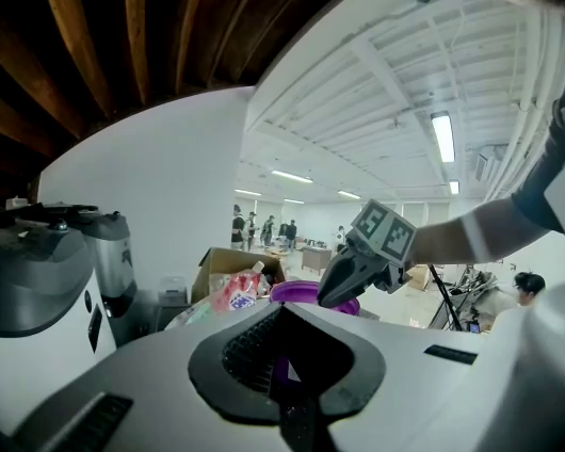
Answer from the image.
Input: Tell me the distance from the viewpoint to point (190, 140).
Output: Estimated at 1.15 m.
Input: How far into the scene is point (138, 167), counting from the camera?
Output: 0.94 m from the camera.
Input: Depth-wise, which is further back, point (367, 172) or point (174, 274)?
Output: Point (367, 172) lies farther out.
